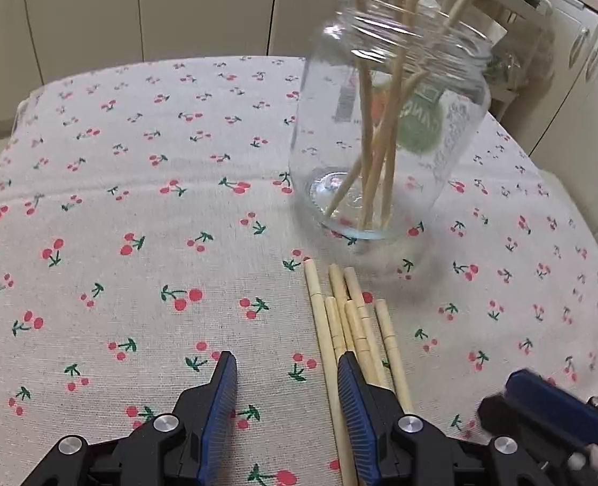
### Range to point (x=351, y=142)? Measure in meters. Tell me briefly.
Maybe 0.145 m.

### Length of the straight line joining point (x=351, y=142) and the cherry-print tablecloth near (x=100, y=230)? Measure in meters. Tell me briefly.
Just about 0.134 m.

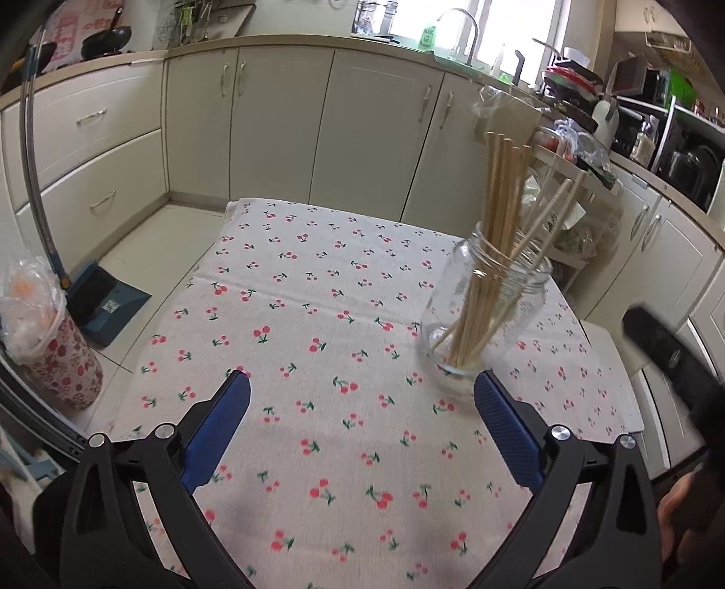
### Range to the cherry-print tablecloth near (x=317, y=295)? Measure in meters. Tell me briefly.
Maybe 0.267 m.

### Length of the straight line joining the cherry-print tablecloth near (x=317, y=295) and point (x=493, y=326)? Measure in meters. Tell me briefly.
Just about 0.161 m.

